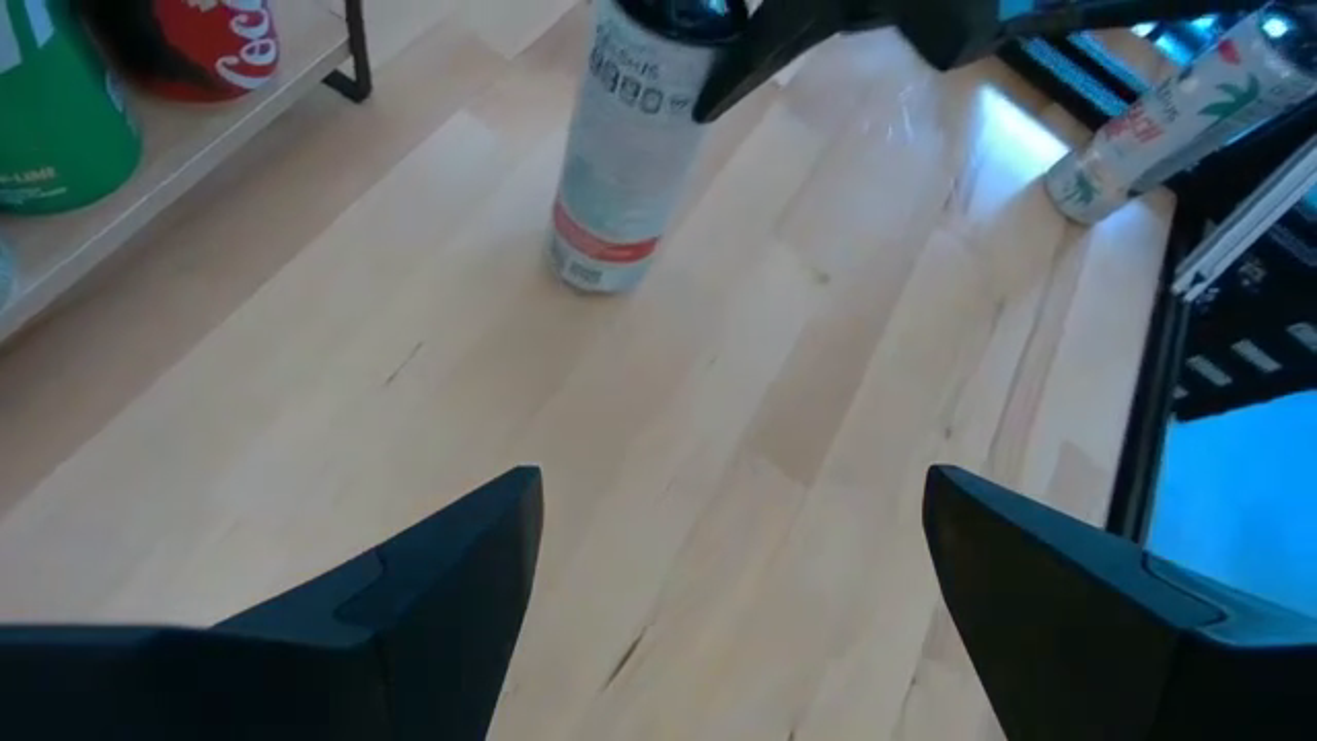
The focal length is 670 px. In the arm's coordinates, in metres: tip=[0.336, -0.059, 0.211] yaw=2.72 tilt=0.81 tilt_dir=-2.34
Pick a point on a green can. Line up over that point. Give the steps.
Green can: pixel (70, 140)
Going straight down, the gripper lands at: (524, 599)
Gap right in the image ≈ -0.179 m
Gap up in the image ≈ 0.139 m
Image right, in the arm's axes = (cos(yaw), sin(yaw)) = (cos(2.72), sin(2.72)) = (-0.912, 0.409)
Image up, in the arm's axes = (-sin(yaw), cos(yaw)) = (-0.409, -0.912)
Move = gap right × image right + gap up × image up = -0.179 × (-0.912, 0.409) + 0.139 × (-0.409, -0.912) = (0.106, -0.200) m
Goal = tip + move = (0.336, -0.059) + (0.106, -0.200) = (0.442, -0.259) m
Distance to move = √(0.106² + (-0.200)²) = 0.226 m
Lined up to begin with (within 0.02 m)? 0.226 ≥ 0.02, so no
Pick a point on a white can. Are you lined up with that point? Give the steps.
White can: pixel (638, 134)
Going straight down, the gripper lands at: (524, 599)
Gap right in the image ≈ 0.011 m
Gap up in the image ≈ 0.161 m
Image right, in the arm's axes = (cos(yaw), sin(yaw)) = (cos(2.72), sin(2.72)) = (-0.912, 0.409)
Image up, in the arm's axes = (-sin(yaw), cos(yaw)) = (-0.409, -0.912)
Move = gap right × image right + gap up × image up = 0.011 × (-0.912, 0.409) + 0.161 × (-0.409, -0.912) = (-0.076, -0.142) m
Goal = tip + move = (0.336, -0.059) + (-0.076, -0.142) = (0.260, -0.201) m
Distance to move = √((-0.076)² + (-0.142)²) = 0.161 m
Lined up (within 0.02 m)? 0.161 ≥ 0.02, so no
